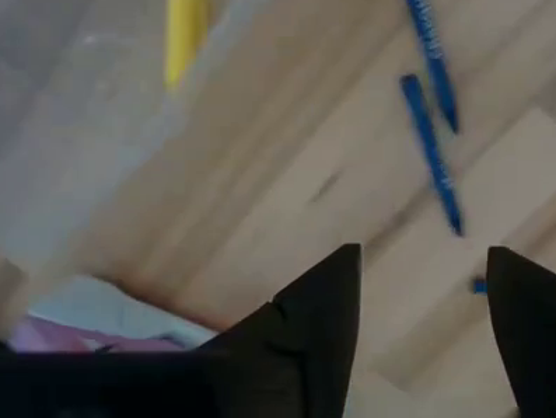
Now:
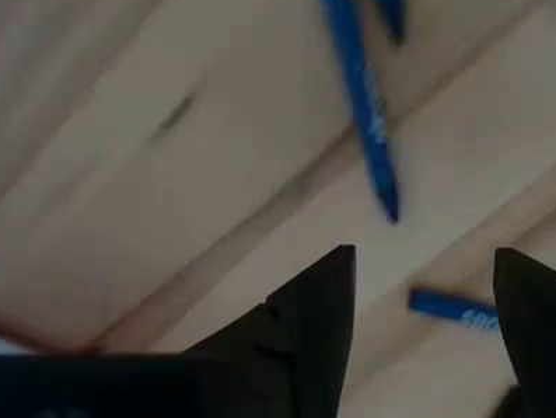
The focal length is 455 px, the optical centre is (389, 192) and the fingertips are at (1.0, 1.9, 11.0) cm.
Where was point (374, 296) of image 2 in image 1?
[448, 287]
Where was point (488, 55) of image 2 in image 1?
[507, 135]
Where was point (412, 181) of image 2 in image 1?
[469, 210]
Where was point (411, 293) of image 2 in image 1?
[473, 282]
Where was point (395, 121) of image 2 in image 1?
[457, 176]
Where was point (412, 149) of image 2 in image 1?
[468, 192]
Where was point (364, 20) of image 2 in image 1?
[436, 125]
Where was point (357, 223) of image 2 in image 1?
[438, 240]
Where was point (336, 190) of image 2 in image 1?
[423, 221]
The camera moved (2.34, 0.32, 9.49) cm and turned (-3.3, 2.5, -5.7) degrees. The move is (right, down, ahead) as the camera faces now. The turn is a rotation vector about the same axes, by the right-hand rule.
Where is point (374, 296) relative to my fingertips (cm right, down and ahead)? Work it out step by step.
Match in image 1: (448, 287)
Lens distortion: small
With the camera's turn undone = (448, 287) rotated by (3.3, -2.5, 5.7) degrees = (419, 264)
Disparity in x = 419 - 374 = 45 px
Pixels from centre = 419 - 389 = 30 px
Depth = (focal length * move right - pixels from centre * move ahead) / disparity = (455 * 2.34 - 30 * 9.49) / 45 = (1064.7 - 284.7) / 45 = 780 / 45 = 17.3 cm
Right of the camera = (x - centre x) * depth / focal length = (374 - 389) * 17.3 / 455 = -0.6 cm
Down from the camera = (y - centre y) * depth / focal length = (296 - 192) * 17.3 / 455 = 4.0 cm
Offset = (right, down, depth) - fingertips = (-0.6, 4.0, 17.3) - (1.0, 1.9, 11.0) = (-1.6, 2.1, 6.3) cm
Is that point where the fingertips would close? no
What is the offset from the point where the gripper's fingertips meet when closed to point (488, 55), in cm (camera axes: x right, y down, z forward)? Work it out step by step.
Match in image 1: (507, 135)
Lens distortion: small
With the camera's turn undone = (507, 135) rotated by (3.3, -2.5, 5.7) degrees = (493, 120)
Disparity in y = 120 - 55 = 65 px
Pixels from centre = 120 - 192 = -72 px
Depth = (focal length * move down - pixels from centre * move ahead) / disparity = (455 * 0.32 - (-72) * 9.49) / 65 = (145.6 - (-683.28)) / 65 = 828.88 / 65 = 12.8 cm
Right of the camera = (x - centre x) * depth / focal length = (488 - 389) * 12.8 / 455 = 2.8 cm
Down from the camera = (y - centre y) * depth / focal length = (55 - 192) * 12.8 / 455 = -3.9 cm
Offset = (right, down, depth) - fingertips = (2.8, -3.9, 12.8) - (1.0, 1.9, 11.0) = (1.8, -5.8, 1.8) cm
Is that point where the fingertips would close? no
